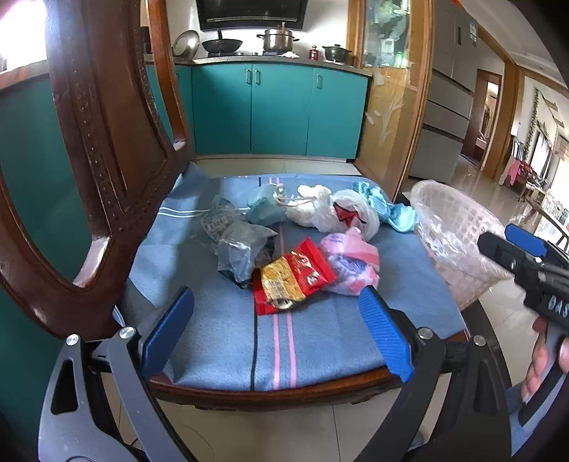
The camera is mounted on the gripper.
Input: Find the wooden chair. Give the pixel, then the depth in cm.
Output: (100, 149), 14.2 cm
